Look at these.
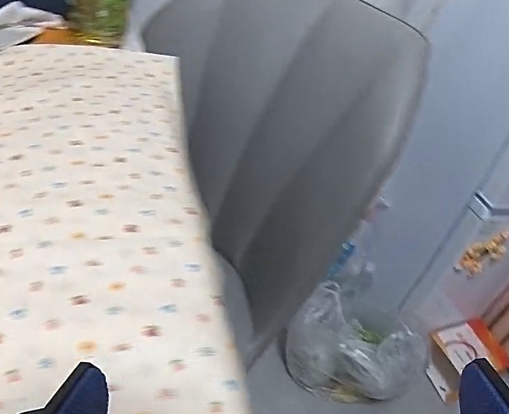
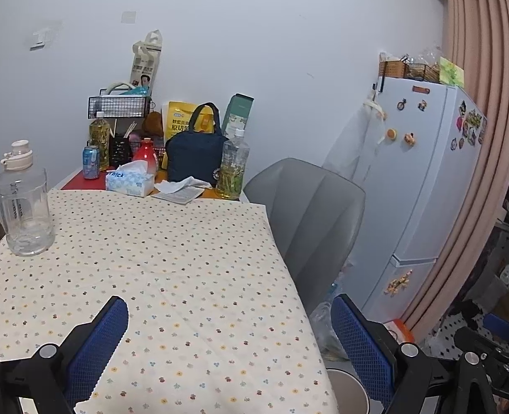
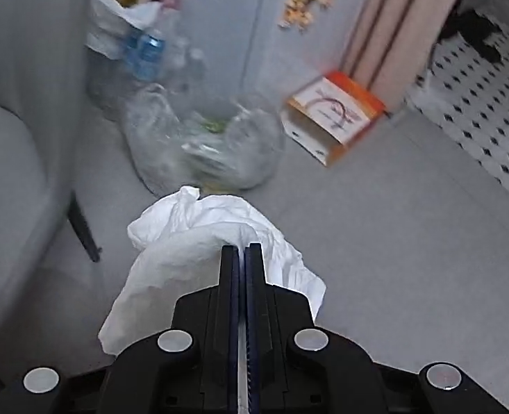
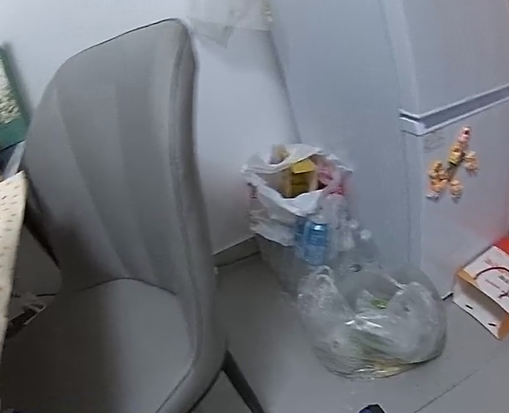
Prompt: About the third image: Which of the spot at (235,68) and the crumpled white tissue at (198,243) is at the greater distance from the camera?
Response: The spot at (235,68)

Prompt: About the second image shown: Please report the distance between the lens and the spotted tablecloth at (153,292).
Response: About 15.7 in

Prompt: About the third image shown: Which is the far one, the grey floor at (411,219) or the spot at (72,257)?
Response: The grey floor at (411,219)

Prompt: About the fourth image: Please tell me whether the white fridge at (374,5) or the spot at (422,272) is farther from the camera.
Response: The spot at (422,272)

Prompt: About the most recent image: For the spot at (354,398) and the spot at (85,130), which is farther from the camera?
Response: The spot at (354,398)

